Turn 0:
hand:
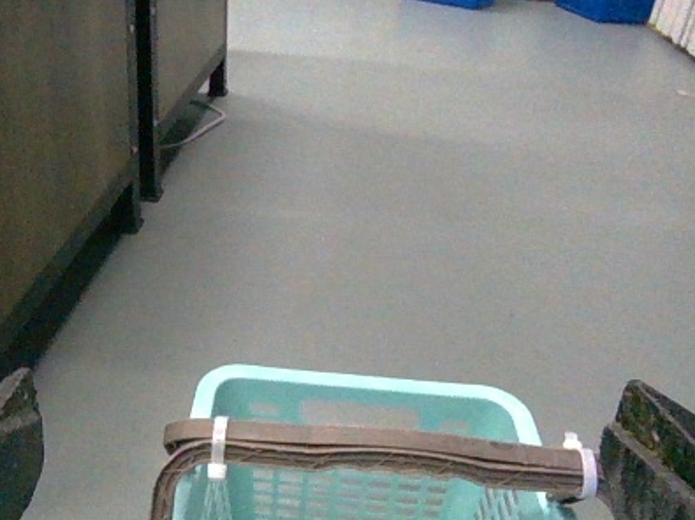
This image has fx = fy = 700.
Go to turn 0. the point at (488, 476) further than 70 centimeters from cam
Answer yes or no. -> No.
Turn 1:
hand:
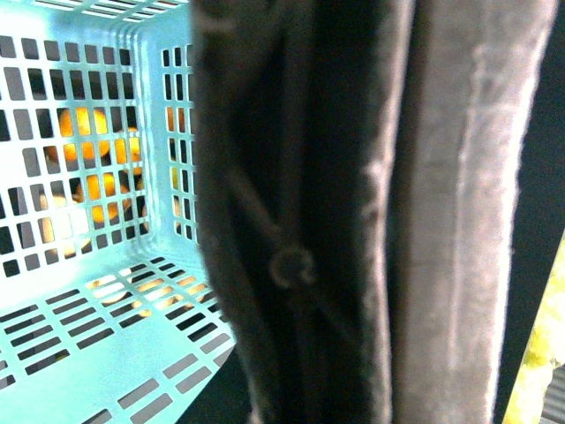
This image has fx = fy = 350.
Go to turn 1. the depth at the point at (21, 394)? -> Approximately 21.4 centimeters.
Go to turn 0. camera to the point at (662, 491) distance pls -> It's roughly 9.0 centimeters from the lens.
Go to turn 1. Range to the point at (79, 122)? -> The camera is 28.2 centimeters from the point at (79, 122).
